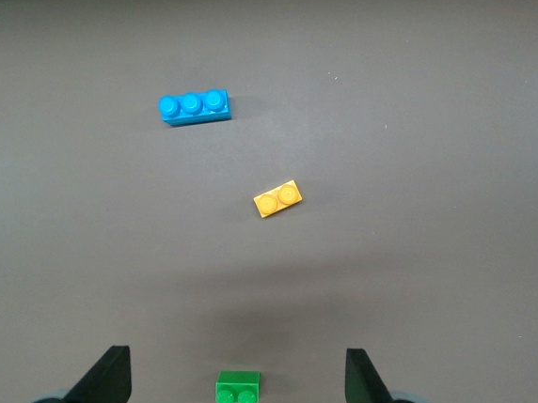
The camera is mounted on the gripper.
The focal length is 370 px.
- If this photo were printed on clear film and viewed from the front, would the small yellow-orange plastic block @ 282,196 be on the left or right of the blue brick @ 192,107?
A. left B. right
- B. right
- Suppose the blue brick @ 192,107 was accidentally set down in the small yellow-orange plastic block @ 282,196's spot. To return it, should it go left or right in this view?
A. right B. left
- B. left
